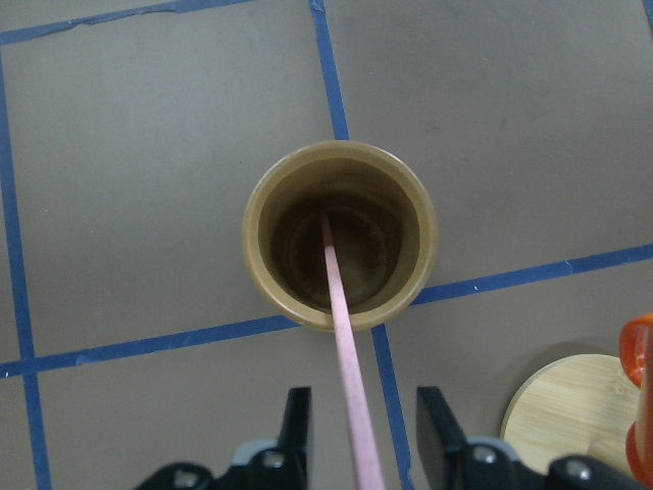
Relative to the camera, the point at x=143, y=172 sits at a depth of 33 cm.
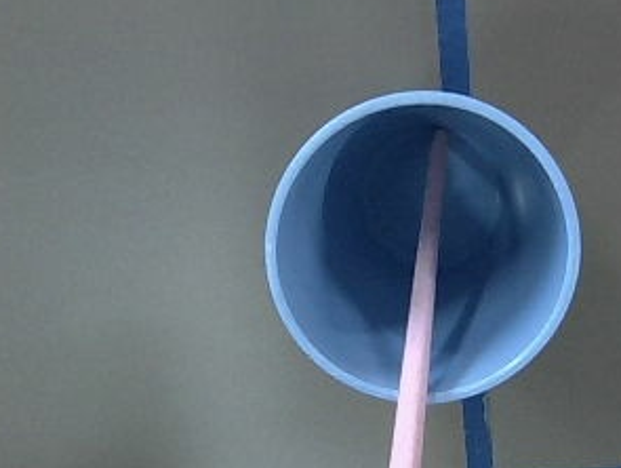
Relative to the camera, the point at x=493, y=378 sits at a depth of 24 cm.
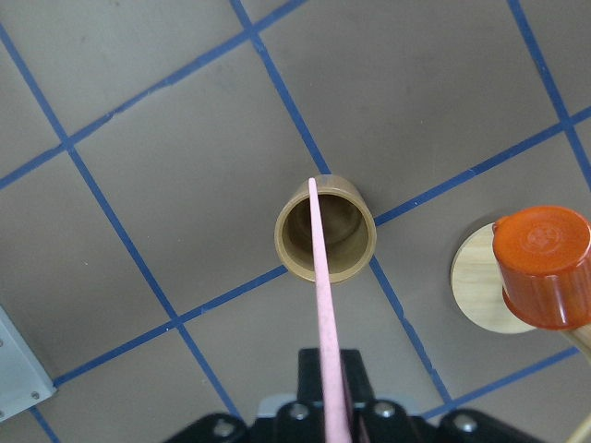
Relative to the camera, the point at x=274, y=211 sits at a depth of 47 cm.
